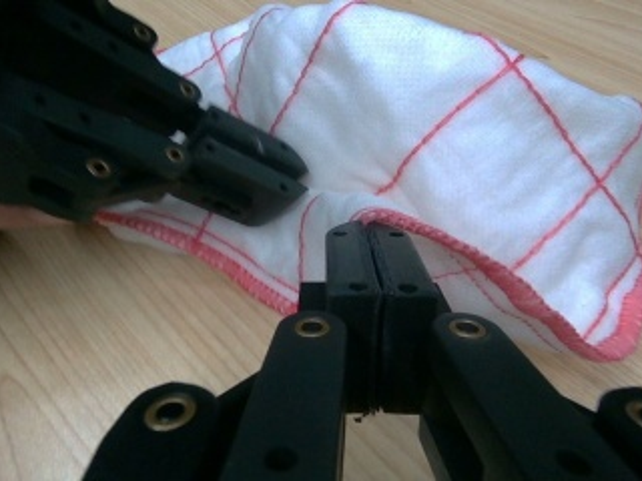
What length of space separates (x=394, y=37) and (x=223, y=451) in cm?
12.3

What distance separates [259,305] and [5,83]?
0.328ft

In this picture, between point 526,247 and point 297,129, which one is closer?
point 526,247

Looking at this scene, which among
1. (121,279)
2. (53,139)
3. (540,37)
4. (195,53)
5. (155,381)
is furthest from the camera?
(540,37)

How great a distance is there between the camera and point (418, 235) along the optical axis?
0.397 feet

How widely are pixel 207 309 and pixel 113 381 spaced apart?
0.129 ft

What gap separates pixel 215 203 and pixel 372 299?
80 millimetres

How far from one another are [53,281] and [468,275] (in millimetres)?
157

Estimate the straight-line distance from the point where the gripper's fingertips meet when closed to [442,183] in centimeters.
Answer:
4.0

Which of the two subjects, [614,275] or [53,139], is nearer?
[53,139]

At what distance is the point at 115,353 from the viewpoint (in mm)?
154

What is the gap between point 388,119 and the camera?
133 millimetres

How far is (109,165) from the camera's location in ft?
0.355

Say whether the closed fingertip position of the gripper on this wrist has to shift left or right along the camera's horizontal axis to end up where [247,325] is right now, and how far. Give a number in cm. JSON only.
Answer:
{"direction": "left", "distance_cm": 3.5}

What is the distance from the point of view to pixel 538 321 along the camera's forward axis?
0.111 m

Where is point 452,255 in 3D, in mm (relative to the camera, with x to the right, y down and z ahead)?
(36, 4, 118)

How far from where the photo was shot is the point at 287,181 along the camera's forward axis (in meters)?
0.140

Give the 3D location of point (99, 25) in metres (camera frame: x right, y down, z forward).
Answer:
(-0.066, -0.064, 0.128)

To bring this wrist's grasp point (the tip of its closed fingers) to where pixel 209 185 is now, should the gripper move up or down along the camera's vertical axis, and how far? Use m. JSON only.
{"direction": "up", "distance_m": 0.024}

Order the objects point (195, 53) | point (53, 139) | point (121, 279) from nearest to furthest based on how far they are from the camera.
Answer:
point (53, 139)
point (121, 279)
point (195, 53)

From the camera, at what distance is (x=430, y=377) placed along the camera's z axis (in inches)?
2.99

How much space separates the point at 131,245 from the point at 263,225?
6.4 centimetres

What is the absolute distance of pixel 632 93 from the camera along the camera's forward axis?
0.700 ft

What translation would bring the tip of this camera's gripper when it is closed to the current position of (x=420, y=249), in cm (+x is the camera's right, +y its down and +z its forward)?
(1.9, -0.4, 1.1)

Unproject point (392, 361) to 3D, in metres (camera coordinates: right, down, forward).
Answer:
(0.013, 0.022, 0.079)

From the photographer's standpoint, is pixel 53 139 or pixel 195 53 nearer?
pixel 53 139

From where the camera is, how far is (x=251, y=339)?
153 mm
